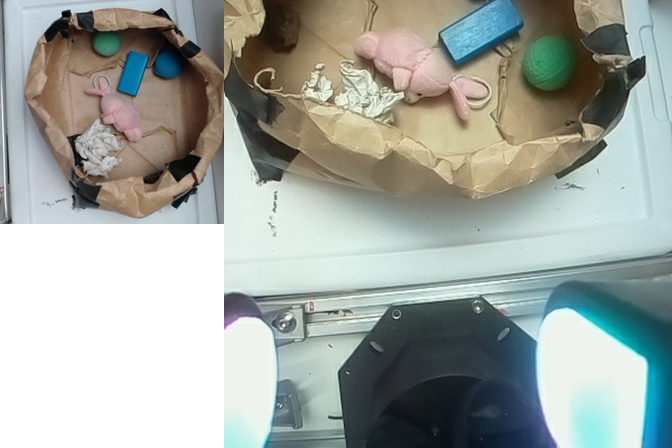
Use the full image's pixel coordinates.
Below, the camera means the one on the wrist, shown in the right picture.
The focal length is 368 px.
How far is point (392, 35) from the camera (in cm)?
29.8
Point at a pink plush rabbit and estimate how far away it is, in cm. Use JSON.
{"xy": [409, 65], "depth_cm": 29.3}
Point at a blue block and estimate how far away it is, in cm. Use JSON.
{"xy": [481, 29], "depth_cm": 29.4}
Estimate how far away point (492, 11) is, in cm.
29.5
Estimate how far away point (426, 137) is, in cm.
30.3
